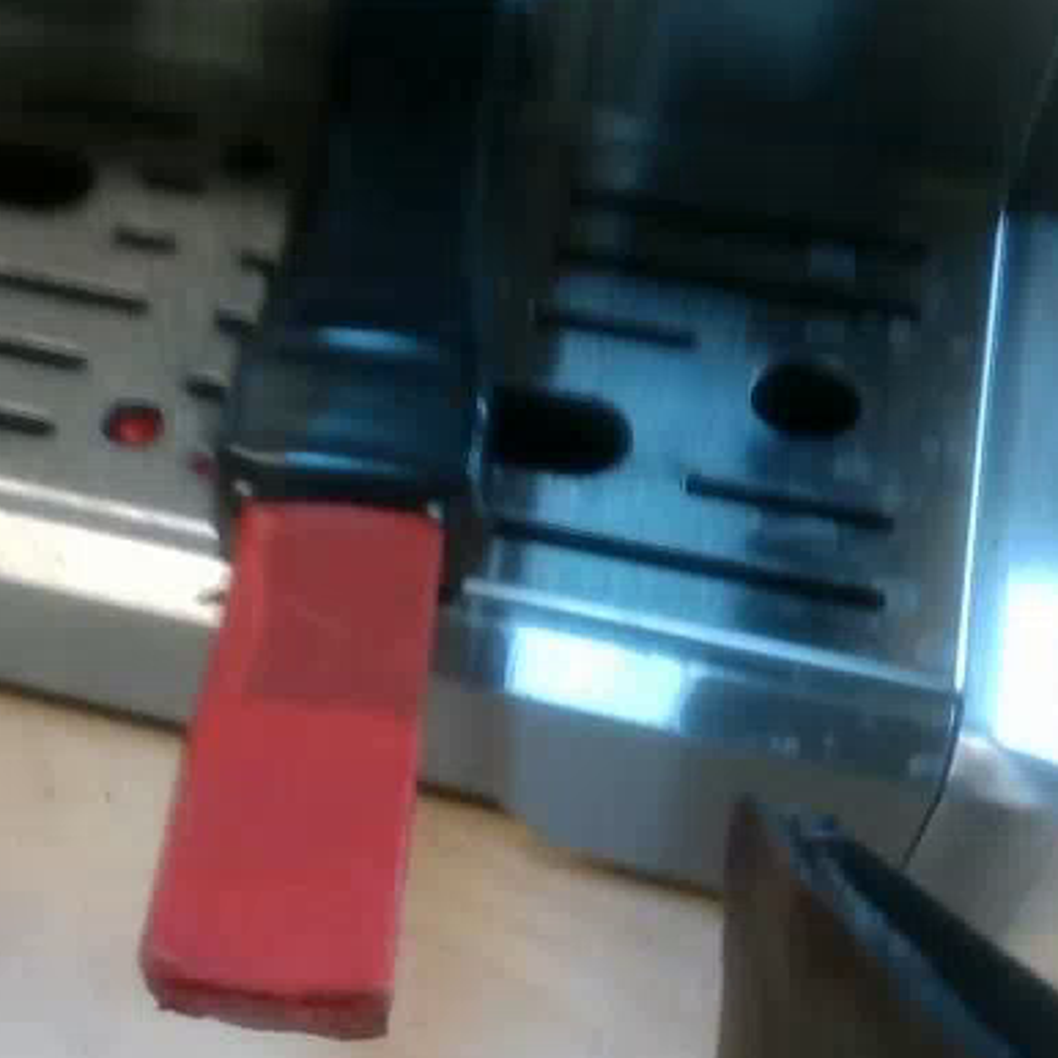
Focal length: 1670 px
### which way should the red block at pixel [280, 883] move sideways to be horizontally centered in the image? one word please.
Options: right | left
right

### From this view, does the red block at pixel [280, 883] appear wider than 0.9 cm?
Options: No | Yes
Yes

